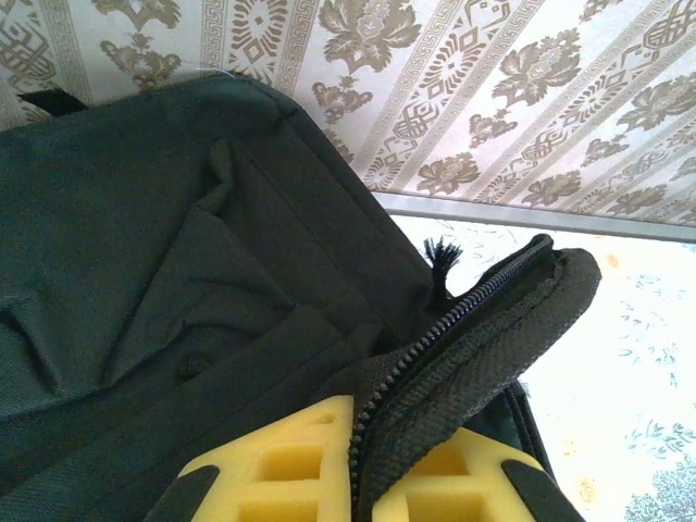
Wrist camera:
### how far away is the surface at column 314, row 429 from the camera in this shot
7.6 cm

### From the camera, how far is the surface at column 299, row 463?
7.3 cm

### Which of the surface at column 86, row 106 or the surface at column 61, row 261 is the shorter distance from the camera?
the surface at column 61, row 261

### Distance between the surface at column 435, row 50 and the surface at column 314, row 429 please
29.6 cm

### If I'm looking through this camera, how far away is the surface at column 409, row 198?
45.7 cm

